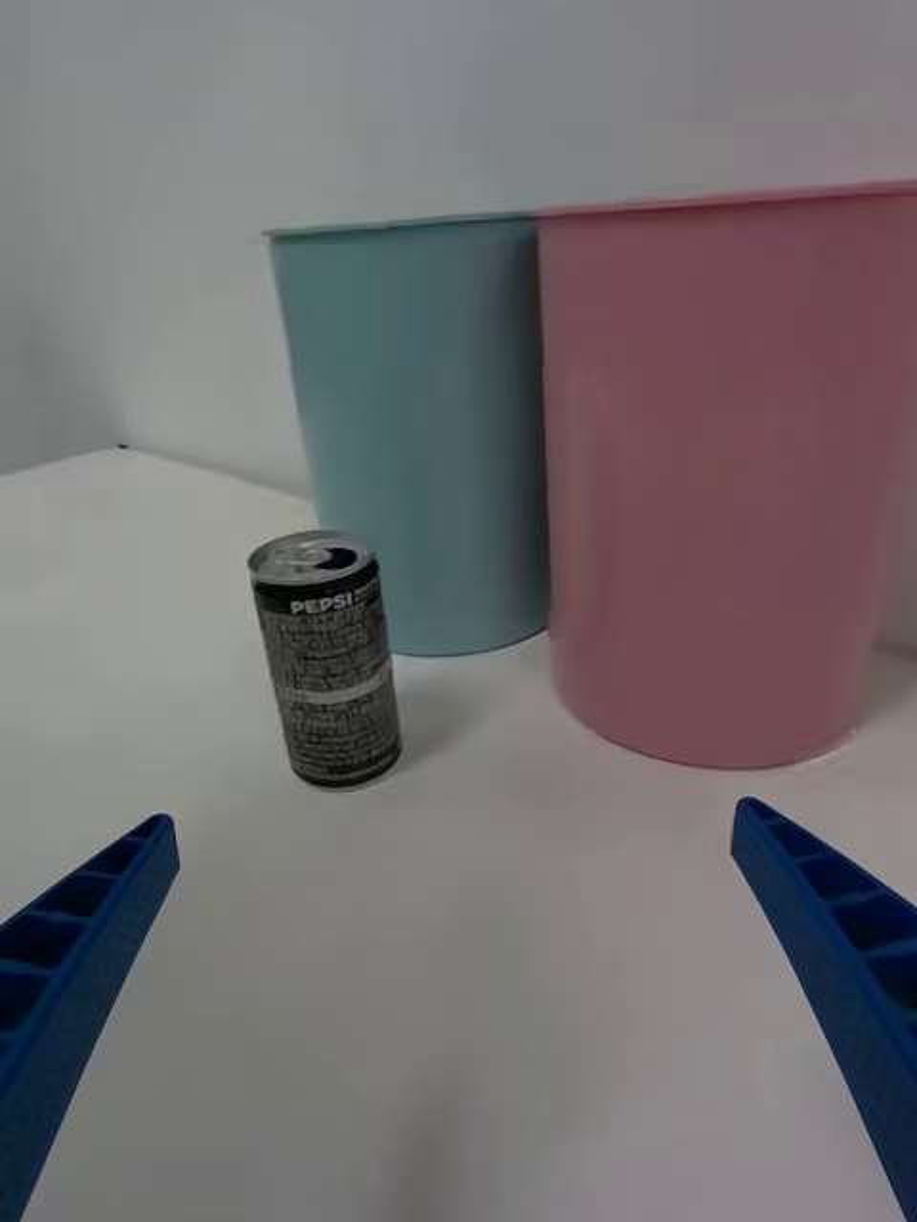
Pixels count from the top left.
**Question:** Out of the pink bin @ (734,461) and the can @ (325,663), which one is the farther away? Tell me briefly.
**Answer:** Depth comparison of the pink bin @ (734,461) and the can @ (325,663): the farther is the can.

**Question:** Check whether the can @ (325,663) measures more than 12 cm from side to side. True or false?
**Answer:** false

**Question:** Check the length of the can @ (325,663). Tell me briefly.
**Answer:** The true length of the can @ (325,663), not its pixel size, is 11.3 cm.

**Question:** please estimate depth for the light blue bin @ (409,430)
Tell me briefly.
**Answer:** The light blue bin @ (409,430) lies at roughly 36.5 cm from the camera.

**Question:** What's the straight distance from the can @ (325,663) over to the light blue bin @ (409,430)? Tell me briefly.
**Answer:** The Euclidean distance from the can @ (325,663) to the light blue bin @ (409,430) measures 13.1 cm.

